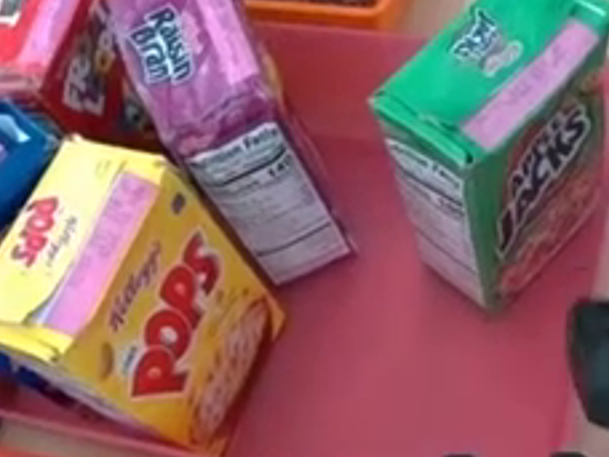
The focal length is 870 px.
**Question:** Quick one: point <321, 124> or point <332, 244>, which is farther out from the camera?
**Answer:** point <321, 124>

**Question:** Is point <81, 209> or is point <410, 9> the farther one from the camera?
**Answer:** point <410, 9>

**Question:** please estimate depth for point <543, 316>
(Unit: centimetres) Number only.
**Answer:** 35.1

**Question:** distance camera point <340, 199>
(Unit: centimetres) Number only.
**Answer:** 40.6

